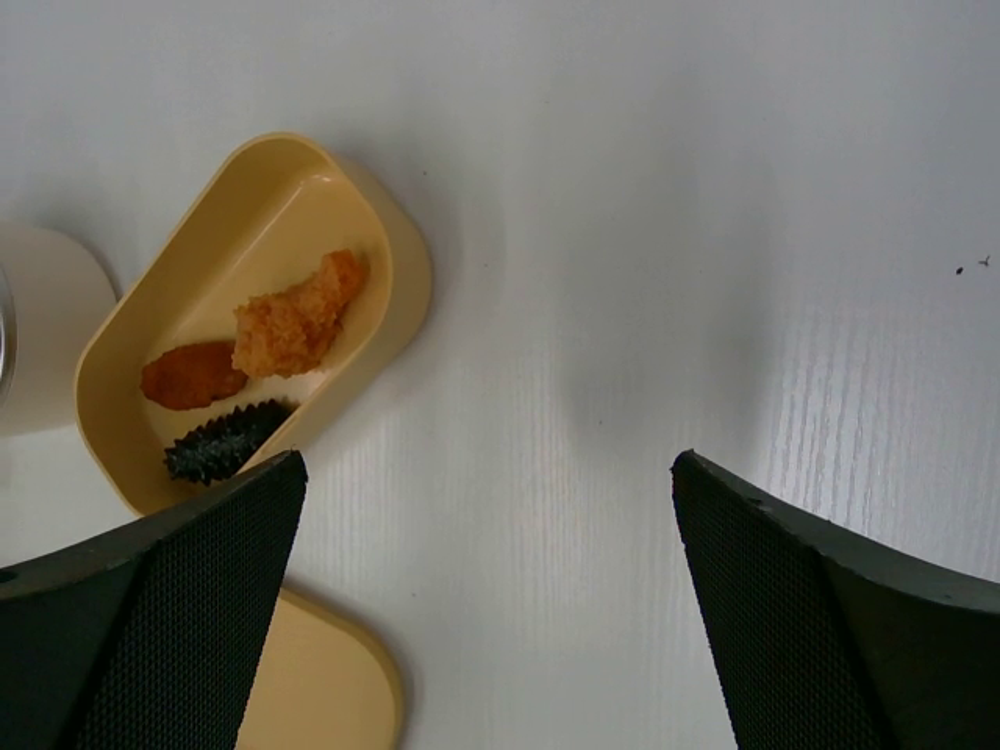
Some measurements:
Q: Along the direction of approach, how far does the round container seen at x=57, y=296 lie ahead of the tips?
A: 143 mm
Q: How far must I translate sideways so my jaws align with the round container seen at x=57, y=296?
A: Left: 213 mm
